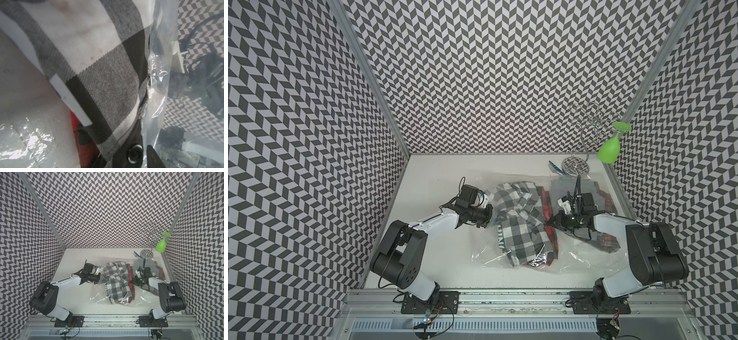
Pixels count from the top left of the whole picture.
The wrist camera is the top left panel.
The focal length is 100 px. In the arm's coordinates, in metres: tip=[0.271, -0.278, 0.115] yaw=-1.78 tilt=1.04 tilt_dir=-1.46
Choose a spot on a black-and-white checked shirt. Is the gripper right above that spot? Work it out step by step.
Black-and-white checked shirt: at (97, 67)
Spot straight below the gripper: (118, 143)
Offset right in the picture: about -0.027 m
Offset up in the picture: about 0.068 m
Picture right, in the arm's axes = (cos(yaw), sin(yaw)) = (cos(-1.78), sin(-1.78)) = (-0.208, -0.978)
Picture up, in the arm's axes = (-sin(yaw), cos(yaw)) = (0.978, -0.208)
Move = offset right * picture right + offset up * picture up = -0.027 * (-0.208, -0.978) + 0.068 * (0.978, -0.208) = (0.072, 0.012) m
Target = tip + move = (0.271, -0.278) + (0.072, 0.012) = (0.343, -0.266) m
Distance to move = sqrt(0.072^2 + 0.012^2) = 0.073 m
Lined up (within 0.02 m)? 0.073 >= 0.02, so no
